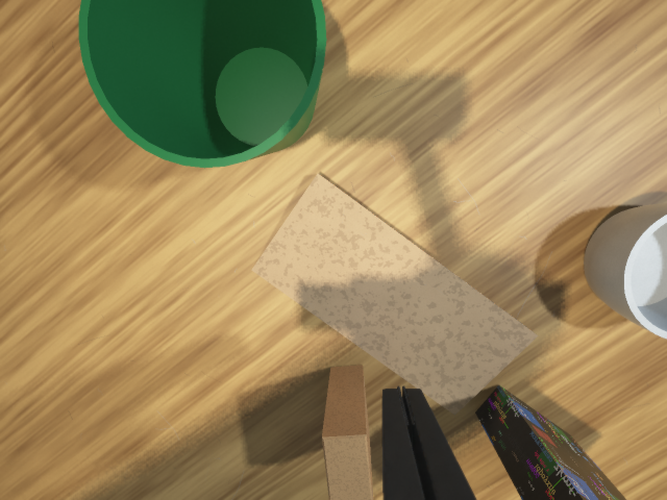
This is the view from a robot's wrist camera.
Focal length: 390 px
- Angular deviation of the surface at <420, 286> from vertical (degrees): 82
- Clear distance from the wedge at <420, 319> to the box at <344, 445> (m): 0.008
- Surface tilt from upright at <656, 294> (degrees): 90
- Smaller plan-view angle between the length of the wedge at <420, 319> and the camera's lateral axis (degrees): 36
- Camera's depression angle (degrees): 80
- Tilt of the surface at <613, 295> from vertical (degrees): 2
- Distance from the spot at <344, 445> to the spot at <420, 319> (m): 0.084
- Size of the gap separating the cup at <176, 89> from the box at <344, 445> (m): 0.121
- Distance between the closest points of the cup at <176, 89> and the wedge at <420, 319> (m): 0.020
